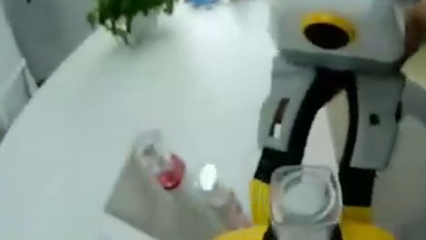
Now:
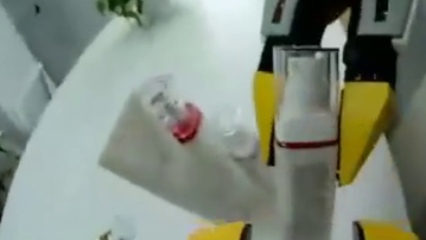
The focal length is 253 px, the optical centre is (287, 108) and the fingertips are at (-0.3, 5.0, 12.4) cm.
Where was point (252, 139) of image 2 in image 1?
[227, 194]
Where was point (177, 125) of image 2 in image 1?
[164, 175]
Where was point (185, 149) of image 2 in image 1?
[169, 196]
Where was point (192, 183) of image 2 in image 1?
[175, 225]
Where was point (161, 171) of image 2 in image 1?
[151, 217]
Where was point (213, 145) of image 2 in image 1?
[193, 195]
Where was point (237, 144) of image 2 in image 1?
[214, 196]
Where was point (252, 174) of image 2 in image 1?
[224, 219]
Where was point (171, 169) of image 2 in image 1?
[157, 213]
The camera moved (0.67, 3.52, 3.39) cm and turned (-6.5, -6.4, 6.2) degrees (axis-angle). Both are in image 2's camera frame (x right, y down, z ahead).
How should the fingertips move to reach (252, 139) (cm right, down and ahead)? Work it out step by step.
Same point in image 1: (227, 194)
Lens distortion: too large to triangulate
Estimated depth ≈ 22.6 cm
Right of the camera = (x - centre x) × depth / focal length = (252 - 287) × 22.6 / 253 = -3.1 cm
Down from the camera = (y - centre y) × depth / focal length = (139 - 108) × 22.6 / 253 = 2.8 cm
Offset = (right, down, depth) - fingertips = (-3.1, 2.8, 22.6) - (-0.3, 5.0, 12.4) = (-2.8, -2.2, 10.2) cm
Between the fingers? no
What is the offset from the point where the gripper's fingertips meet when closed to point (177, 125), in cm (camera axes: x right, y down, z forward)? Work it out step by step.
Same point in image 1: (164, 175)
Lens distortion: too large to triangulate
Estimated depth ≈ 20.3 cm
Right of the camera ≈ -9.4 cm
Down from the camera ≈ 1.4 cm
Offset = (right, down, depth) - fingertips = (-9.4, 1.4, 20.3) - (-0.3, 5.0, 12.4) = (-9.1, -3.6, 7.9) cm
Between the fingers? no
